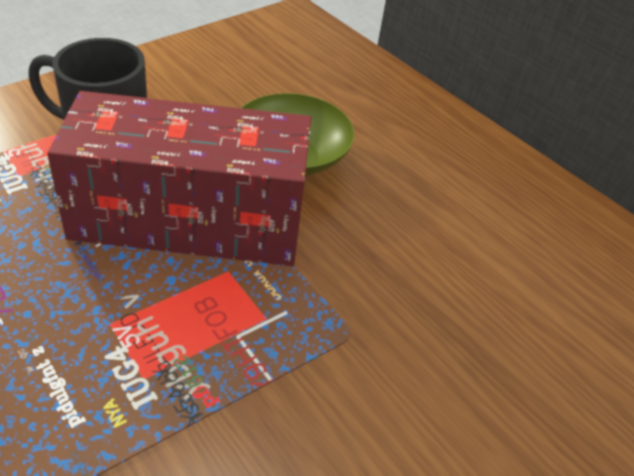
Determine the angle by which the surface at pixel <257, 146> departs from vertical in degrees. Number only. 90
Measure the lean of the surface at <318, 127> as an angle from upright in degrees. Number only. 52
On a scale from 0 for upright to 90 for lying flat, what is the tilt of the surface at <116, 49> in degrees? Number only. 0
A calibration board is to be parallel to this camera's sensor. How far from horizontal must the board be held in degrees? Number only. 45
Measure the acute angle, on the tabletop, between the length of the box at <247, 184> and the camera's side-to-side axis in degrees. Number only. 3
